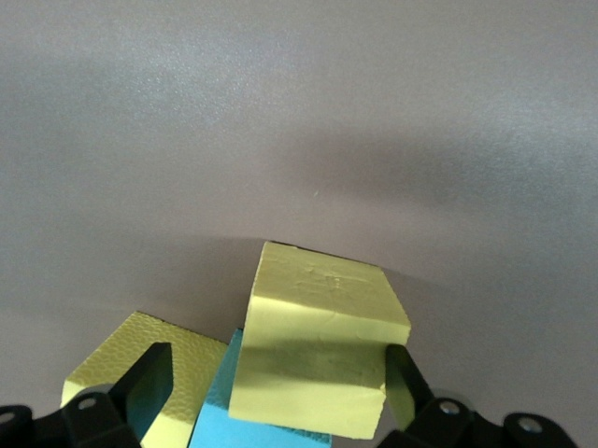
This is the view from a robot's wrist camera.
Does a push to the left in the image carry the light blue cube near column 217, row 429 toward or away from the yellow block near column 324, row 313? Answer in JSON. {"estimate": "away from"}
If image x increased to the left instead, would the x of the yellow block near column 324, row 313 minus the x of the light blue cube near column 217, row 429 be negative or positive? Answer in JSON. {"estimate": "negative"}
